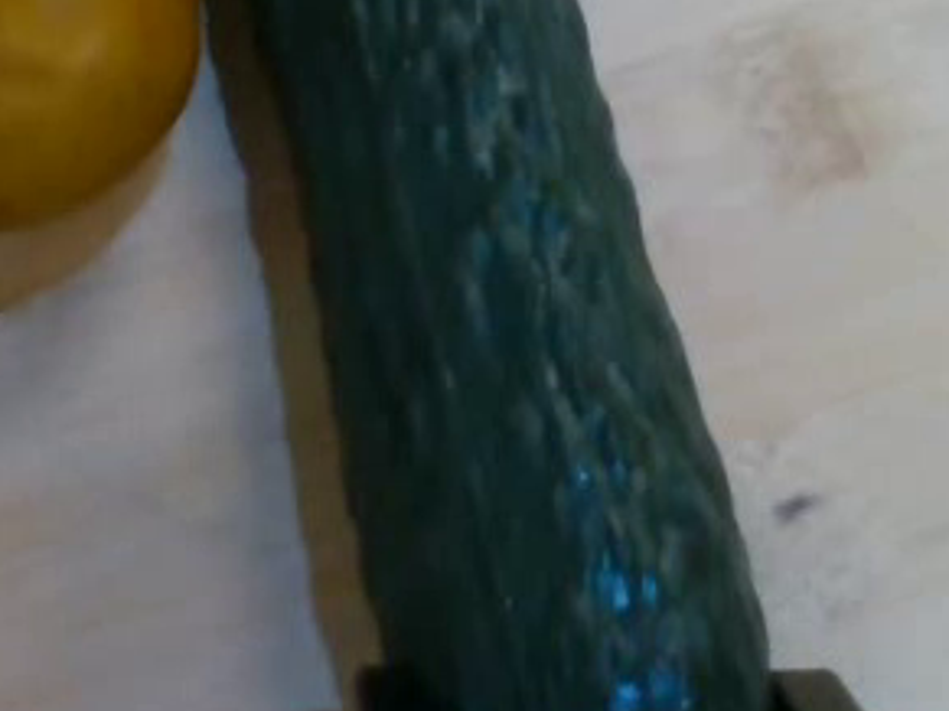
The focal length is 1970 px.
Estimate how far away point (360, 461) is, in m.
0.185
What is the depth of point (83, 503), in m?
0.229
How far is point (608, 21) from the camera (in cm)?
24.4
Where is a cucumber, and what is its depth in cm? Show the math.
Pixel: (552, 556)
Endpoints: (337, 399), (672, 325)
Apparent size = √((672 - 337)² + (399 - 325)²) = 343 px
Physical size ≈ 3.1 cm
Depth = focal length · physical size / apparent size = 1970 · 3.1 / 343 = 17.8 cm
